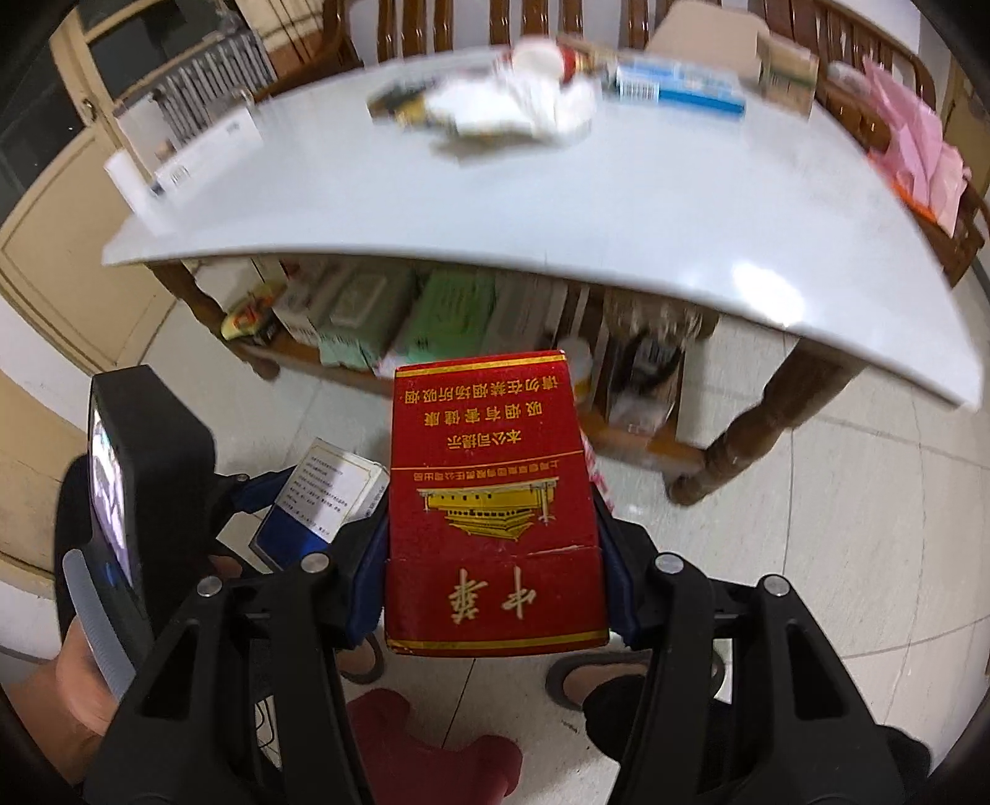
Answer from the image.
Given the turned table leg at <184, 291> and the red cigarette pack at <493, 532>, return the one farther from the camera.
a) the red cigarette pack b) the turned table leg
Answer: b
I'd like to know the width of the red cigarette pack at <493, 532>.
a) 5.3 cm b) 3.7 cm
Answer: a
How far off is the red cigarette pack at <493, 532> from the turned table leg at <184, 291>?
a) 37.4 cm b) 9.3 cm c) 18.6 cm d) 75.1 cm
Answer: d
